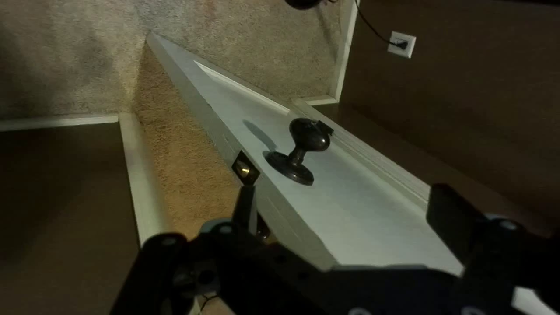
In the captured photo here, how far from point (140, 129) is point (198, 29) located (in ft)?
1.348

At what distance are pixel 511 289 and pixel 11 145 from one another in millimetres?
1140

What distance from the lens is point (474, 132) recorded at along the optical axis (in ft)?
3.080

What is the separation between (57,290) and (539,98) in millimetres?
1078

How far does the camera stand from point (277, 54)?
133.5 centimetres

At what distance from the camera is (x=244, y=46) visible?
4.131ft

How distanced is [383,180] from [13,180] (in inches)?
36.71

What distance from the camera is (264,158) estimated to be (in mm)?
392

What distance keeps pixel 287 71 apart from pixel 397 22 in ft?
1.549

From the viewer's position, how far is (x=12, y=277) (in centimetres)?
51.8

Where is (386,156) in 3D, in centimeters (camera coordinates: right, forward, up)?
(34.0, 104.9, 0.9)

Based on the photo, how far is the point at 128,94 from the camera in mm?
1159

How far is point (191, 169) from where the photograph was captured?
1.430 metres

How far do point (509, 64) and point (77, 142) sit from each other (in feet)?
3.952

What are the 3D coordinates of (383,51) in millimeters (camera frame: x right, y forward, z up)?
(387, 1224, 410)

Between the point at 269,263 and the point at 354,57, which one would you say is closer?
the point at 269,263

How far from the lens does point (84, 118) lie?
1087 mm

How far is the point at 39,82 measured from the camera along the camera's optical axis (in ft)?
3.353

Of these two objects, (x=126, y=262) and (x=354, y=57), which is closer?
(x=126, y=262)

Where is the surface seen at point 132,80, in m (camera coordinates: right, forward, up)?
(-0.531, 1.143, 0.280)

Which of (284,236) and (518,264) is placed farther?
(284,236)

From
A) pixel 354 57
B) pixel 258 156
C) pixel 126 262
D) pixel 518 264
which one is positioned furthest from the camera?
pixel 354 57

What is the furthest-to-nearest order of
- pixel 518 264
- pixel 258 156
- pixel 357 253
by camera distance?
pixel 258 156, pixel 357 253, pixel 518 264
